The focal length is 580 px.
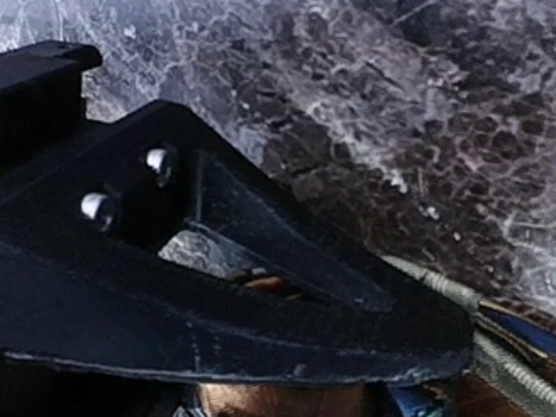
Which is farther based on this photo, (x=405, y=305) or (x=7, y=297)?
(x=405, y=305)

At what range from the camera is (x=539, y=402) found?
0.09m

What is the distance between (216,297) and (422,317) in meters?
0.03

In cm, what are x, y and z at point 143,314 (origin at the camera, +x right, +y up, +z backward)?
(-1.8, -1.4, -7.5)

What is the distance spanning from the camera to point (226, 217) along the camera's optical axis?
0.368 ft

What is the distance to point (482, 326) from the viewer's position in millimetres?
96

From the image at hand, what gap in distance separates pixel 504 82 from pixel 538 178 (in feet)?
0.05

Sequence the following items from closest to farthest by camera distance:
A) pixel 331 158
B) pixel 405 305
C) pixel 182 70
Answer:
pixel 405 305
pixel 331 158
pixel 182 70

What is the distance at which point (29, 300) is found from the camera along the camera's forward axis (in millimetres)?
73

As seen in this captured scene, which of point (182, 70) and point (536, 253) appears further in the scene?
point (182, 70)

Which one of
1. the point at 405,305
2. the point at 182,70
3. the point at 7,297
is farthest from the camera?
the point at 182,70

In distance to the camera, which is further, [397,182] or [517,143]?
[397,182]

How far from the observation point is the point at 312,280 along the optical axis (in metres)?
0.10

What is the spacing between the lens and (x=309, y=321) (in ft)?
0.27

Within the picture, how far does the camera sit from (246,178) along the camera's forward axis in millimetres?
109

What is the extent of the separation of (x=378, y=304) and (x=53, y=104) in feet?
0.22

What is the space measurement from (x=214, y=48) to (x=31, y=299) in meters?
0.08

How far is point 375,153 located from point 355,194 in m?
0.01

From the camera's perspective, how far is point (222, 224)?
11.3 centimetres

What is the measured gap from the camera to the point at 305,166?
122mm

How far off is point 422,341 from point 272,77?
64 millimetres

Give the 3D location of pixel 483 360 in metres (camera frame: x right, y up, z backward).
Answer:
(0.036, -0.027, -0.095)

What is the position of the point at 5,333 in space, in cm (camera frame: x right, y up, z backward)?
(-3.8, -1.8, -7.4)
